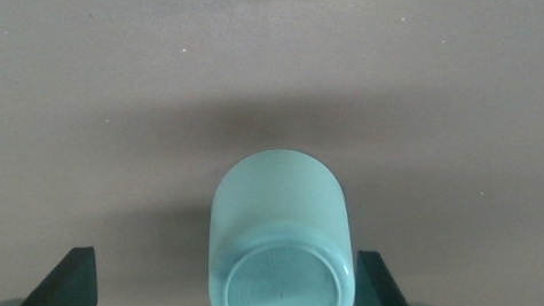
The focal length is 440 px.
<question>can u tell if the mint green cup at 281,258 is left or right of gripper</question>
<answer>Right, I think.</answer>
